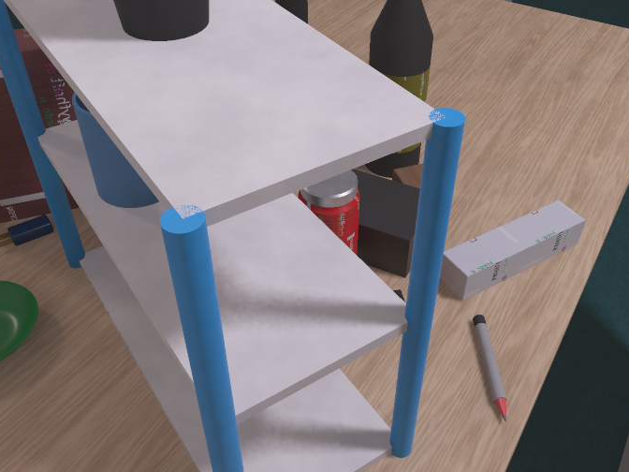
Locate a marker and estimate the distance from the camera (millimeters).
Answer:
(490, 364), 649 millimeters

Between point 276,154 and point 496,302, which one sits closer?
point 276,154

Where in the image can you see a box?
[510, 249]

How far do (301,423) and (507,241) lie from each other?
313mm

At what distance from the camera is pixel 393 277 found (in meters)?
0.757

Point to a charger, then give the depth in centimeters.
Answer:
(26, 231), 79.8 centimeters

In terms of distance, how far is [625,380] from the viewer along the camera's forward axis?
1691 mm

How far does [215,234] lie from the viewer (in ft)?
1.802

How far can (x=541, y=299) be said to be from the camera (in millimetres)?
730

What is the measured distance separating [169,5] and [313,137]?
14.6 centimetres

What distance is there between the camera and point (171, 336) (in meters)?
0.469

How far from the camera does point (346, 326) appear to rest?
474 mm

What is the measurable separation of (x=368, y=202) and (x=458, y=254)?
11.8 cm

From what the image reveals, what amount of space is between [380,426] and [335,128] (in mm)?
335

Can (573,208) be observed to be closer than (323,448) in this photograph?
No

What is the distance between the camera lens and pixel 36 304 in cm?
70.2

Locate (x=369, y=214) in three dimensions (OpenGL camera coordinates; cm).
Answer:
(6.2, 2.4, -75.0)

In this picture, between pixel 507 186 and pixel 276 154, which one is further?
pixel 507 186

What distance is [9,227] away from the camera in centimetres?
80.5

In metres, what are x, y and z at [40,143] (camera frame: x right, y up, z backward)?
(-0.264, 0.089, -0.658)
